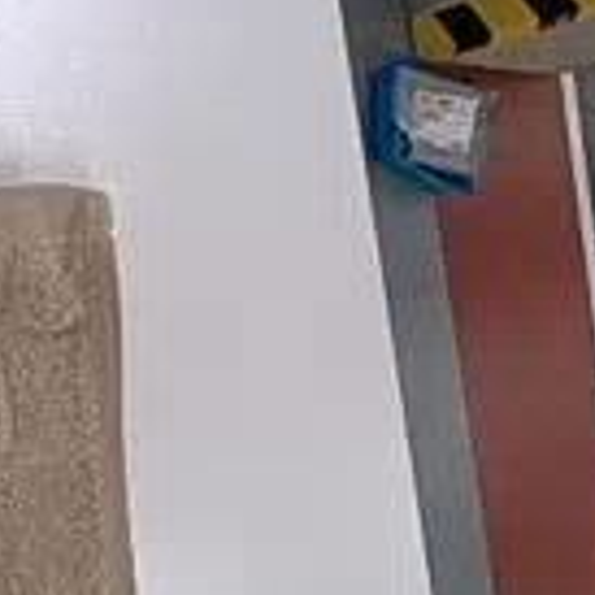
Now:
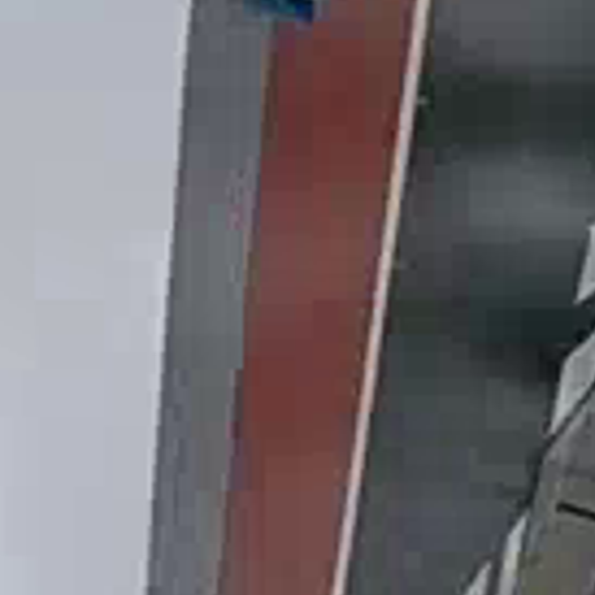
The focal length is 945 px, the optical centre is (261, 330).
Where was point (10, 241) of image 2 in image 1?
[262, 576]
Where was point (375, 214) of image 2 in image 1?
[587, 360]
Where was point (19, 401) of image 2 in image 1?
out of view
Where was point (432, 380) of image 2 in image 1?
out of view
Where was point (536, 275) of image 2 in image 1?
out of view
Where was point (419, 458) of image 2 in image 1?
out of view
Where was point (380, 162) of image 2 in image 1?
[577, 307]
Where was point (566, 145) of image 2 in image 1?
out of view
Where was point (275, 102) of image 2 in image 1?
[457, 279]
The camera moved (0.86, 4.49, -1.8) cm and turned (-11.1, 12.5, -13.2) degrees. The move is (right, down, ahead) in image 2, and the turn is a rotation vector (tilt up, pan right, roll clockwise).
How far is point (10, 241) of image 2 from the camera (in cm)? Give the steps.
In image 1: (262, 576)
Lens distortion: small
With the camera's turn undone = (262, 576) rotated by (11.1, -12.5, 13.2) degrees = (21, 363)
Parallax in y = 363 - 241 = 122 px
Pixels from centre = 363 - 330 = 33 px
Depth = (focal length × move down - pixels from centre × move ahead) / parallax = (945 × 4.49 - 33 × (-1.8)) / 122 = (4243.05 - (-59.4)) / 122 = 4302.45 / 122 = 35.3 cm
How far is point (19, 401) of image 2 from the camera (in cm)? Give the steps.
In image 1: out of view, so can't triangulate
Estimated depth ≈ 37.4 cm
